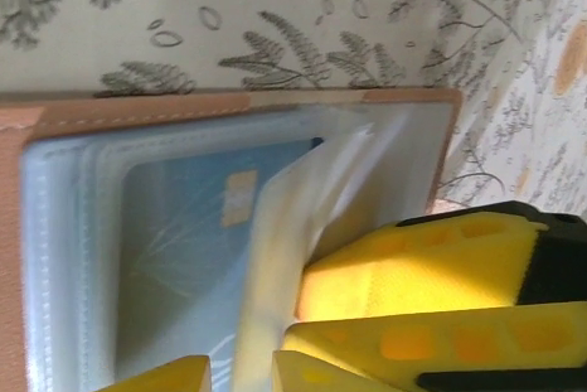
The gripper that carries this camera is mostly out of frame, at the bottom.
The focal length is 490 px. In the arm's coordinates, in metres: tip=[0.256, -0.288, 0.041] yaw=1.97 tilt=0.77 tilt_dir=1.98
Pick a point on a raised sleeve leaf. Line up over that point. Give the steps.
Raised sleeve leaf: at (330, 197)
Where the gripper would land: (171, 322)
Gap right in the image: about 0.055 m
Gap up in the image: about 0.013 m
Image right, in the arm's axes = (cos(yaw), sin(yaw)) = (cos(1.97), sin(1.97)) = (-0.389, 0.921)
Image up, in the arm's axes = (-sin(yaw), cos(yaw)) = (-0.921, -0.389)
Move = gap right * image right + gap up * image up = 0.055 * (-0.389, 0.921) + 0.013 * (-0.921, -0.389) = (-0.033, 0.046) m
Goal = tip + move = (0.256, -0.288) + (-0.033, 0.046) = (0.223, -0.242) m
Distance to move = sqrt((-0.033)^2 + 0.046^2) = 0.057 m
Lined up before moving (within 0.02 m)? 0.057 >= 0.02, so no
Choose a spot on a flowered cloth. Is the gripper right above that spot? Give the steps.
Flowered cloth: at (77, 8)
Where the gripper would land: (171, 322)
Gap right in the image: about -0.010 m
Gap up in the image: about 0.066 m
Image right, in the arm's axes = (cos(yaw), sin(yaw)) = (cos(1.97), sin(1.97)) = (-0.389, 0.921)
Image up, in the arm's axes = (-sin(yaw), cos(yaw)) = (-0.921, -0.389)
Move = gap right * image right + gap up * image up = -0.010 * (-0.389, 0.921) + 0.066 * (-0.921, -0.389) = (-0.057, -0.035) m
Goal = tip + move = (0.256, -0.288) + (-0.057, -0.035) = (0.199, -0.323) m
Distance to move = sqrt((-0.057)^2 + (-0.035)^2) = 0.067 m
Lined up (within 0.02 m)? 0.067 >= 0.02, so no
